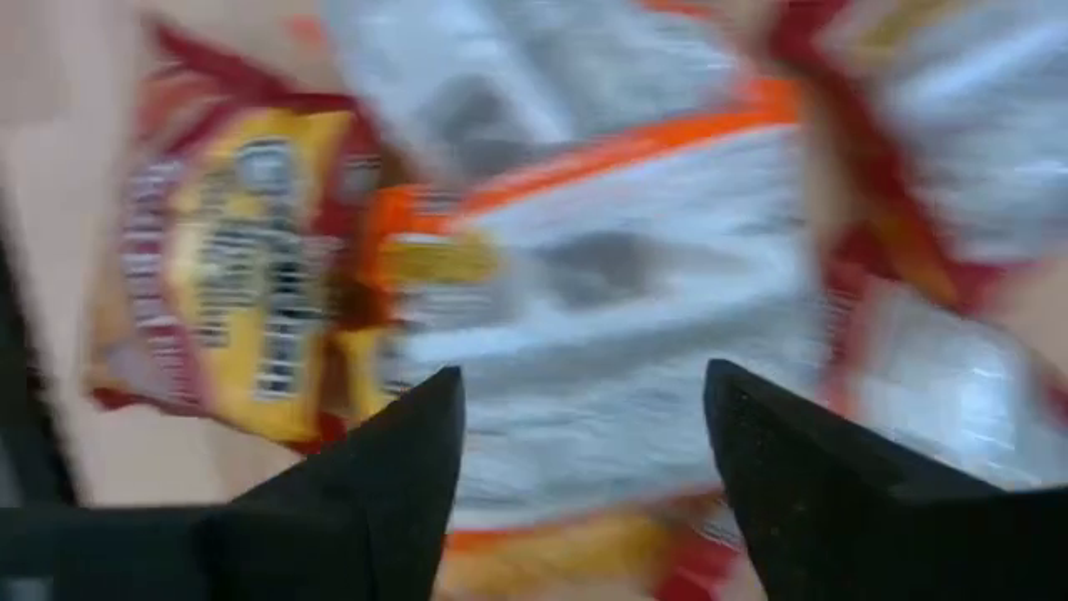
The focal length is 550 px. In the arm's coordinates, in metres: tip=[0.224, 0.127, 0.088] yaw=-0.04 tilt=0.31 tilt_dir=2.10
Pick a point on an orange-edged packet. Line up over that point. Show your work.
Orange-edged packet: at (619, 303)
Where the gripper would land: (597, 351)
Offset right in the picture ≈ 0.005 m
Offset up in the picture ≈ 0.013 m
Picture right, in the arm's axes = (cos(yaw), sin(yaw)) = (cos(-0.04), sin(-0.04)) = (0.999, -0.040)
Picture up, in the arm's axes = (-sin(yaw), cos(yaw)) = (0.040, 0.999)
Move = offset right × picture right + offset up × picture up = 0.005 × (0.999, -0.040) + 0.013 × (0.040, 0.999) = (0.006, 0.013) m
Goal = tip + move = (0.224, 0.127) + (0.006, 0.013) = (0.230, 0.140) m
Distance to move = √(0.006² + 0.013²) = 0.014 m
Lined up before the move (within 0.02 m)? 0.014 < 0.02, so yes
